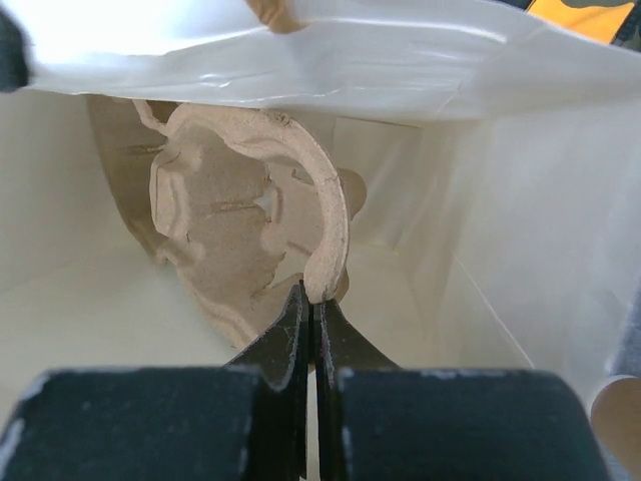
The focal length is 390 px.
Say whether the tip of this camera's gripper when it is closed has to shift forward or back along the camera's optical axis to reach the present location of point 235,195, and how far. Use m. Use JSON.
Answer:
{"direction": "forward", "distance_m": 0.026}

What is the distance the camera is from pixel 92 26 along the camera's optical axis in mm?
72

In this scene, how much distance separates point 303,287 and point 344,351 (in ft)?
0.183

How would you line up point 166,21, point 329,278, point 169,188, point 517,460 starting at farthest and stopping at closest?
point 169,188
point 329,278
point 166,21
point 517,460

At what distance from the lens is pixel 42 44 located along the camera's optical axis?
0.246 feet

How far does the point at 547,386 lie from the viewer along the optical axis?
33mm

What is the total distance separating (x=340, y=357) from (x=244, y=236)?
10.9 cm

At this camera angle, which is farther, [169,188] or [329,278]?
[169,188]

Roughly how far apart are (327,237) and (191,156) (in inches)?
2.89

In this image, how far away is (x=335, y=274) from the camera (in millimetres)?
123

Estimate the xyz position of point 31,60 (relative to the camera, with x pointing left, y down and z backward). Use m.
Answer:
(0.057, -0.036, -0.077)

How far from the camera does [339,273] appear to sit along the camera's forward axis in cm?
12.3

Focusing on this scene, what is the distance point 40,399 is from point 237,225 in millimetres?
148

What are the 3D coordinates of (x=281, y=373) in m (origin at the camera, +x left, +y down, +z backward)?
(0.007, 0.024, -0.072)

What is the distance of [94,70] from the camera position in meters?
0.084

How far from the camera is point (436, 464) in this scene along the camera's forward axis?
0.029 meters

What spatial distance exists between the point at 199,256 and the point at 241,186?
0.039 meters

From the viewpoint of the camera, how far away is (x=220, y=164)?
164mm

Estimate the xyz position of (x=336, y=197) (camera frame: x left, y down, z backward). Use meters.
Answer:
(-0.005, -0.013, -0.118)

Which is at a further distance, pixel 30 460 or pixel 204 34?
pixel 204 34

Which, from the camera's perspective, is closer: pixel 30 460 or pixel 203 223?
pixel 30 460

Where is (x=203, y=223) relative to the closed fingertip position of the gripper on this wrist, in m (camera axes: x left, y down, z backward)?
(0.050, -0.029, -0.027)

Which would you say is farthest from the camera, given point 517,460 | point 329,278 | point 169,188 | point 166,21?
point 169,188

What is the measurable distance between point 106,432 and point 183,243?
0.159m

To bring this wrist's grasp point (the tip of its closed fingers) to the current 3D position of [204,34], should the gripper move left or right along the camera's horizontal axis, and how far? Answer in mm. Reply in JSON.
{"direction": "left", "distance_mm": 20}

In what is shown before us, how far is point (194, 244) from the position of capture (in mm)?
181

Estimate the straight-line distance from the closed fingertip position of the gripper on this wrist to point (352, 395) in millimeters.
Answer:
116
